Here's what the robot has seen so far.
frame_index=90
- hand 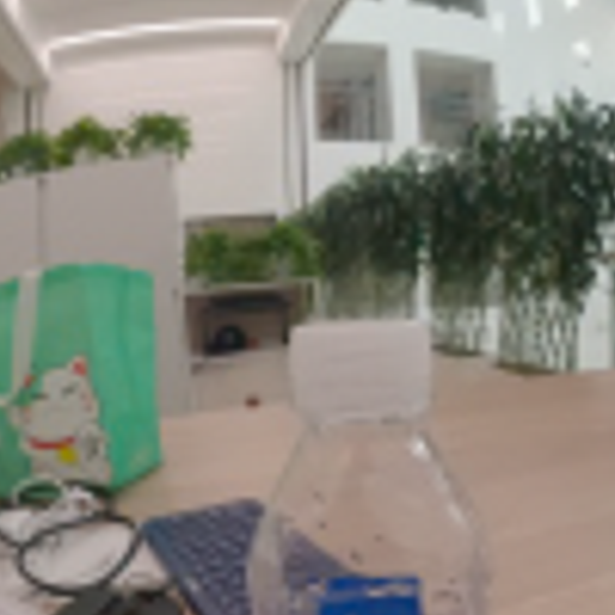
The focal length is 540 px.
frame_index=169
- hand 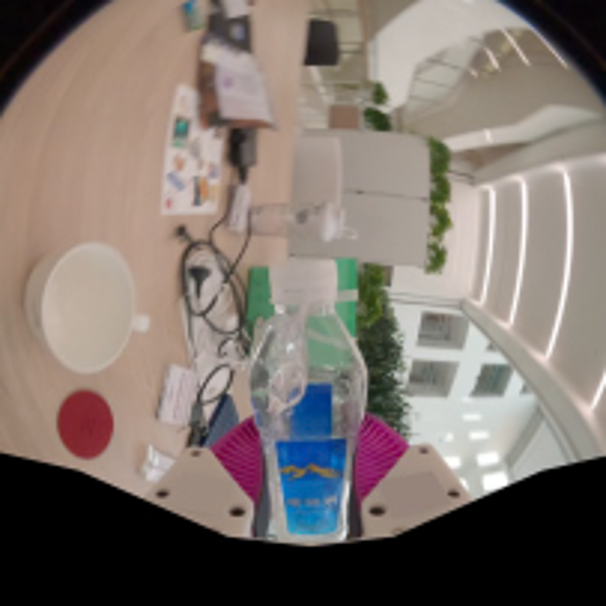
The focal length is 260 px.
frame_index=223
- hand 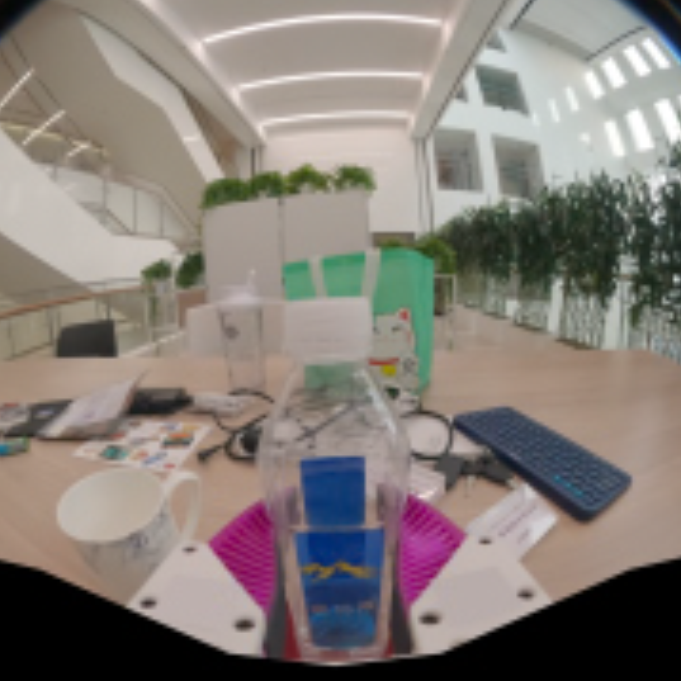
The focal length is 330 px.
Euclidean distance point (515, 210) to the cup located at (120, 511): 155.1 inches
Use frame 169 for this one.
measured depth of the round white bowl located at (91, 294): 6.2 inches
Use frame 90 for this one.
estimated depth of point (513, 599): 12.2 inches
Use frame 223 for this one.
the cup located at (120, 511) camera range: 7.1 inches
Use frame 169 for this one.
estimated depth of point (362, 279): 120.2 inches
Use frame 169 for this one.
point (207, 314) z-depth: 18.1 inches
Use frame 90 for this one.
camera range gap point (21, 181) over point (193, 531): 89.0 inches
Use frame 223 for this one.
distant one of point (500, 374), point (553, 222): point (553, 222)
